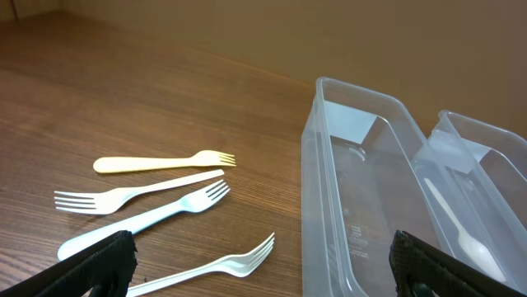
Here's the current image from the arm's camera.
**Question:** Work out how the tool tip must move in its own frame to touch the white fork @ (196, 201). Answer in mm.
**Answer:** left: 72mm, down: 104mm, forward: 161mm

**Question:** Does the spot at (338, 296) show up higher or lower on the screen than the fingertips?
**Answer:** lower

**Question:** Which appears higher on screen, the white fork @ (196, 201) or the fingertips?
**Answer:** the white fork @ (196, 201)

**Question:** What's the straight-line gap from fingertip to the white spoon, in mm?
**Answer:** 248mm

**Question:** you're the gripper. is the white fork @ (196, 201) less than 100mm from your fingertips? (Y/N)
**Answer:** N

